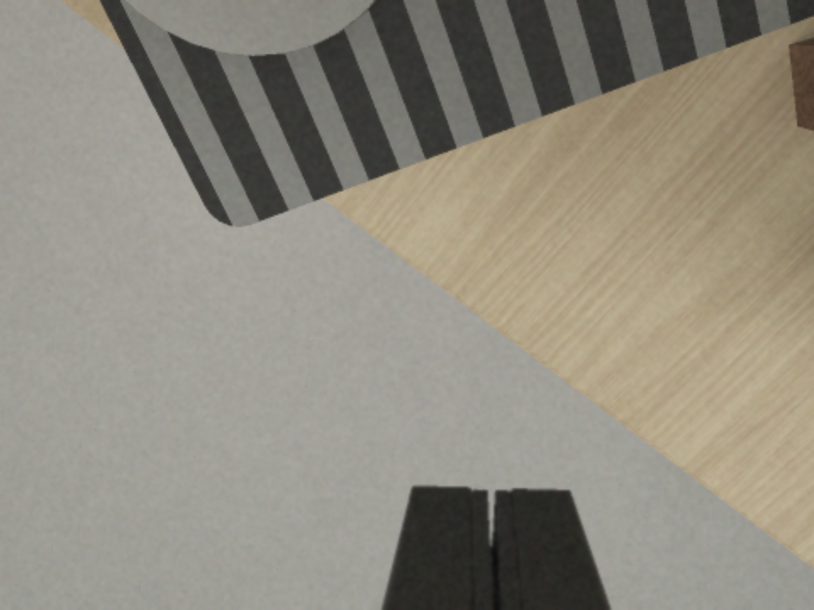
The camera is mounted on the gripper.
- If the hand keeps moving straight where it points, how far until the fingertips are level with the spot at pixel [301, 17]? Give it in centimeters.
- About 14.0 cm along the axis.
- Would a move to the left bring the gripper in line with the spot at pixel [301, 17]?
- Yes.
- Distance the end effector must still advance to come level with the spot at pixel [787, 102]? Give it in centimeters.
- 14.6 cm ahead.
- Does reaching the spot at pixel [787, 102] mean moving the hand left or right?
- Right, I think.
